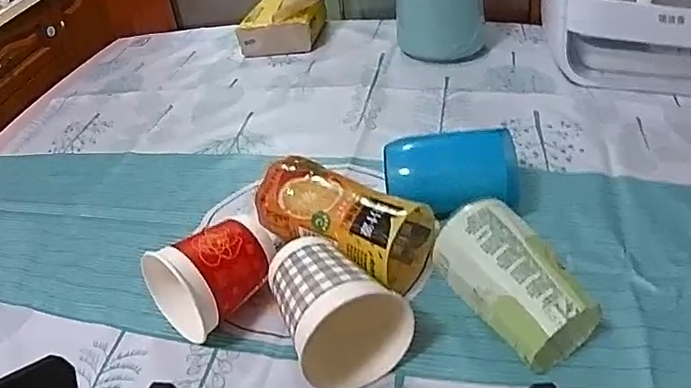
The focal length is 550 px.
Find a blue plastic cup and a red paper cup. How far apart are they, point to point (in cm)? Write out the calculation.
Blue plastic cup: pixel (441, 171), depth ≈ 40.2 cm
Red paper cup: pixel (197, 280), depth ≈ 33.5 cm
Offset across the image ≈ 18.0 cm
Depth offset = 40.2 - 33.5 = 6.7 cm
Distance = √(offset across the image² + depth offset²) = √(18.0² + 6.7²) = 19.2 cm
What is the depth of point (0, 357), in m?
0.372
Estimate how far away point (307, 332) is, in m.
0.294
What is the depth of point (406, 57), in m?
0.665
